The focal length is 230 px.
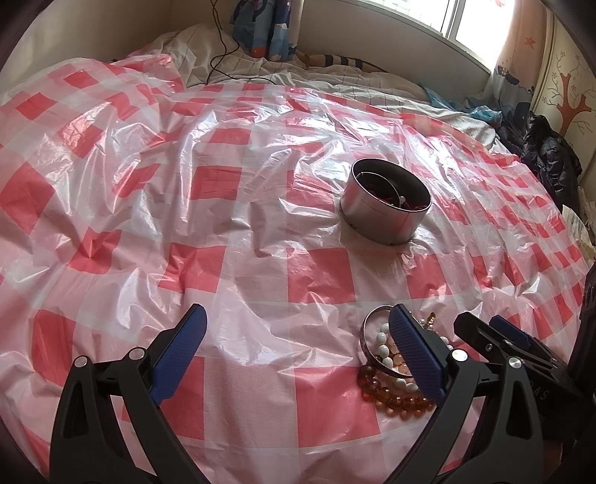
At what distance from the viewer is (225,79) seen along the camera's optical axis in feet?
1.83

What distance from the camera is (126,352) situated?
108 mm

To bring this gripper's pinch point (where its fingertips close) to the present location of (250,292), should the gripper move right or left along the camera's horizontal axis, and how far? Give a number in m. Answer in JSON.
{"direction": "left", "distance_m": 0.036}

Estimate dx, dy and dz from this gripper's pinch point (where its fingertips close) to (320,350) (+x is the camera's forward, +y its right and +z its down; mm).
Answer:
(17, 17, 41)

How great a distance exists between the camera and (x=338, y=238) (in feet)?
0.73

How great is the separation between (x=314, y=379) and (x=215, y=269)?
11.7 cm

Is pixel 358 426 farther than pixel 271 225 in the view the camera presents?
No

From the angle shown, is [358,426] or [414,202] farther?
[414,202]

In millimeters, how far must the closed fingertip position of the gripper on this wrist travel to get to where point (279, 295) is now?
49

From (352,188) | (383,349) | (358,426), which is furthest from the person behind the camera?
(352,188)

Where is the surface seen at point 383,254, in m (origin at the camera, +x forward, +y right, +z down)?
(0.219, 0.088, 0.012)

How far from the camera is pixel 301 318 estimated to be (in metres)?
0.17

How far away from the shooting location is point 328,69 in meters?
0.73

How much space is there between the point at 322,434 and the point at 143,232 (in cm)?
22.3

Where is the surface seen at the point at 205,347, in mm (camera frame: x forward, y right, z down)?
(128, -58, 67)

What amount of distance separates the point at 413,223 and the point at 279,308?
158 mm

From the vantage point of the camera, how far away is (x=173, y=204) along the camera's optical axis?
0.695 ft

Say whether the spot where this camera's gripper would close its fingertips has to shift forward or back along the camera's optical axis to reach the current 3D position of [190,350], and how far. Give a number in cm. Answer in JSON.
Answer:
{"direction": "back", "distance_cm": 4.2}

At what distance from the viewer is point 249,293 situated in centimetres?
17.5

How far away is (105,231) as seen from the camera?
17.4 cm

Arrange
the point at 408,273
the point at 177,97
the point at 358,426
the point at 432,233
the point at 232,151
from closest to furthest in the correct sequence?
the point at 358,426
the point at 408,273
the point at 432,233
the point at 232,151
the point at 177,97

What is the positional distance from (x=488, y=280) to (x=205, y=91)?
0.71 m

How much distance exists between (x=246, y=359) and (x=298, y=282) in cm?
7.8

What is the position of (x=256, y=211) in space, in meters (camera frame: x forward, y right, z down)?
(0.228, -0.039, -0.031)

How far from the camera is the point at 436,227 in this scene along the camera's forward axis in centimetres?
25.3

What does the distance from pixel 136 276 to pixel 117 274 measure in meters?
0.02

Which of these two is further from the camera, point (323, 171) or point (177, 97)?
point (177, 97)
